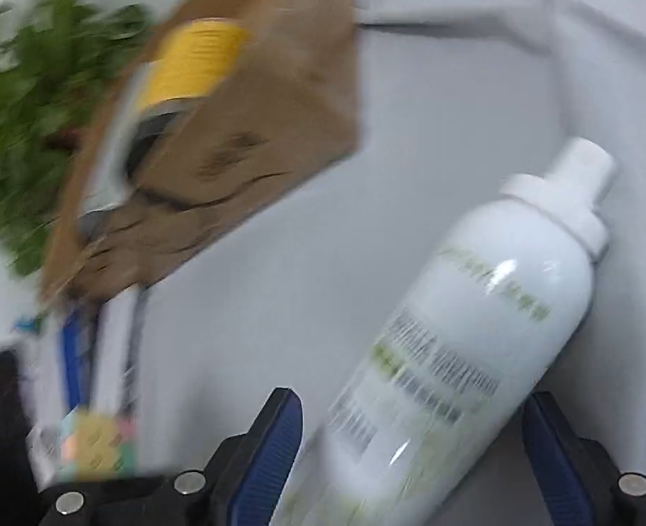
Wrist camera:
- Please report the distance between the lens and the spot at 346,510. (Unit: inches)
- About 4.2 inches.
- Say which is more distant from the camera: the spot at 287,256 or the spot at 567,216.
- The spot at 287,256 is farther.
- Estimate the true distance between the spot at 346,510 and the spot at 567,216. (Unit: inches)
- Roughly 3.9 inches in a straight line.
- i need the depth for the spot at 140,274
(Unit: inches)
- 13.1 inches.
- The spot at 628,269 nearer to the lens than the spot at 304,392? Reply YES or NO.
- YES
